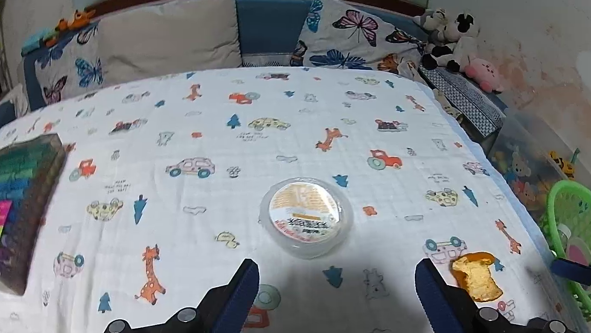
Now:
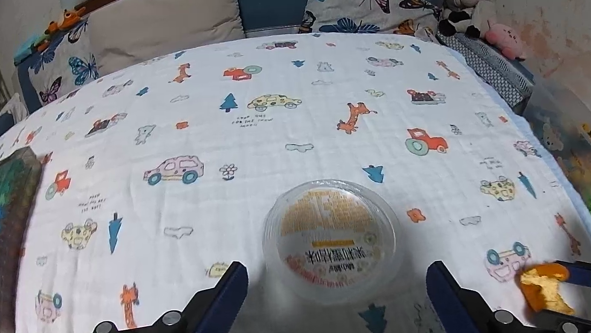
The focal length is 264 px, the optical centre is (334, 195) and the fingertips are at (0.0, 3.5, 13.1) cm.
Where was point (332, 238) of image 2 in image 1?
[306, 214]
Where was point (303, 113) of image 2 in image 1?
[291, 134]
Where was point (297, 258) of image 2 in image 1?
[282, 222]
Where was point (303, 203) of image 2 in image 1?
[287, 190]
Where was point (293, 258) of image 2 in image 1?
[280, 222]
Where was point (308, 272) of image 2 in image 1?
[289, 230]
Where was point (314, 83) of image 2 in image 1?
[301, 111]
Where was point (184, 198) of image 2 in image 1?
[199, 187]
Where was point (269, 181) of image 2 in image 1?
[263, 180]
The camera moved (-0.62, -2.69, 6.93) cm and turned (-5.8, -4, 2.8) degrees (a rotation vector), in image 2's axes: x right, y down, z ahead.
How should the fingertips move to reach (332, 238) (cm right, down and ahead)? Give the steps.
Same point in image 1: (306, 214)
Lens distortion: small
Without the rotation = (306, 214) rotated by (5.8, 4, -2.8) degrees = (325, 188)
Parallax in y = 188 − 238 = -50 px
Pixels from centre = 188 − 195 = -7 px
Depth = (focal length × move down − pixels from centre × move ahead) ÷ parallax = (264 × (-2.69) − (-7) × 6.93) ÷ (-50) = (-710.16 − (-48.51)) ÷ (-50) = -661.65 ÷ (-50) = 13.2 cm
Right of the camera = (x − centre x) × depth ÷ focal length = (332 − 334) × 13.2 ÷ 264 = -0.1 cm
Down from the camera = (y − centre y) × depth ÷ focal length = (238 − 195) × 13.2 ÷ 264 = 2.1 cm
From the fingertips = (right, down, depth) − fingertips = (-0.1, 2.1, 13.2) − (0.0, 3.5, 13.1) = (-0.1, -1.4, 0.1) cm
Is that point where the fingertips would close? maybe
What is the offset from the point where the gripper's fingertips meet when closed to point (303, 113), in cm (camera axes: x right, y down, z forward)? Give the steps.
Same point in image 1: (291, 134)
Lens distortion: small
Without the rotation = (291, 134) rotated by (5.8, 4, -2.8) degrees = (305, 108)
Parallax in y = 108 − 113 = -5 px, too small to triangulate
Depth by eye ≈ 23.2 cm
Right of the camera ≈ -2.9 cm
Down from the camera ≈ -7.5 cm
From the fingertips = (right, down, depth) − fingertips = (-2.9, -7.5, 23.2) − (0.0, 3.5, 13.1) = (-2.9, -11.0, 10.1) cm
Is that point where the fingertips would close? no
